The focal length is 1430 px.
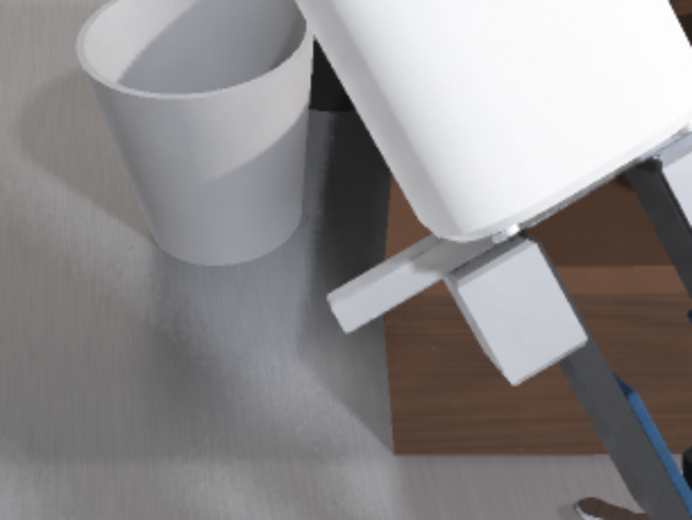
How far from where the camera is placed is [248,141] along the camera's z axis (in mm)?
532

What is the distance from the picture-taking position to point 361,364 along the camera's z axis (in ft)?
1.735

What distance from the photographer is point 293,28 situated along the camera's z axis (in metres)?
0.564

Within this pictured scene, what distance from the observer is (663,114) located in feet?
0.727

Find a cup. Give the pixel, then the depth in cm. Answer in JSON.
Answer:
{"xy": [214, 144], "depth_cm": 52.7}
